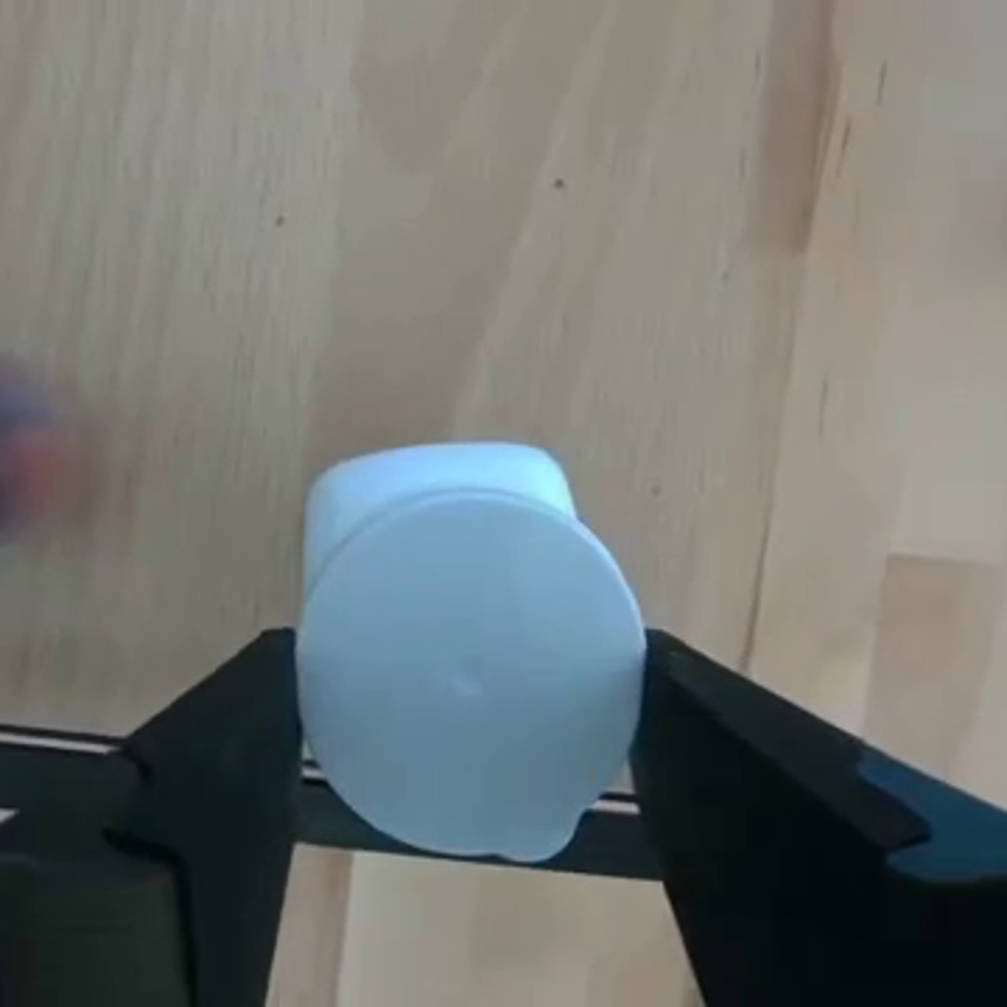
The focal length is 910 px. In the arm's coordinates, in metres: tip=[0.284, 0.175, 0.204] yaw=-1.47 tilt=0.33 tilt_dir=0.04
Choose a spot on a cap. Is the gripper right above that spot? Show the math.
Cap: pixel (619, 734)
Where the gripper would land: (477, 665)
Gap right in the image ≈ 0.014 m
Gap up in the image ≈ -0.004 m
Image right, in the arm's axes = (cos(yaw), sin(yaw)) = (cos(-1.47), sin(-1.47)) = (0.101, -0.995)
Image up, in the arm's axes = (-sin(yaw), cos(yaw)) = (0.995, 0.101)
Move = gap right × image right + gap up × image up = 0.014 × (0.101, -0.995) + (-0.004) × (0.995, 0.101) = (-0.003, -0.014) m
New position = tip + move = (0.284, 0.175) + (-0.003, -0.014) = (0.281, 0.161) m
Length of the move = √((-0.003)² + (-0.014)²) = 0.014 m
Lined up (within 0.02 m)? 0.014 < 0.02, so yes
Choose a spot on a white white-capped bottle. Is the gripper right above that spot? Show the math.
White white-capped bottle: pixel (465, 658)
Where the gripper would land: (477, 665)
Gap right in the image ≈ -0.003 m
Gap up in the image ≈ 0.003 m
Image right, in the arm's axes = (cos(yaw), sin(yaw)) = (cos(-1.47), sin(-1.47)) = (0.101, -0.995)
Image up, in the arm's axes = (-sin(yaw), cos(yaw)) = (0.995, 0.101)
Move = gap right × image right + gap up × image up = -0.003 × (0.101, -0.995) + 0.003 × (0.995, 0.101) = (0.003, 0.003) m
New position = tip + move = (0.284, 0.175) + (0.003, 0.003) = (0.287, 0.178) m
Length of the move = √(0.003² + 0.003²) = 0.004 m
Lined up (within 0.02 m)? 0.004 < 0.02, so yes
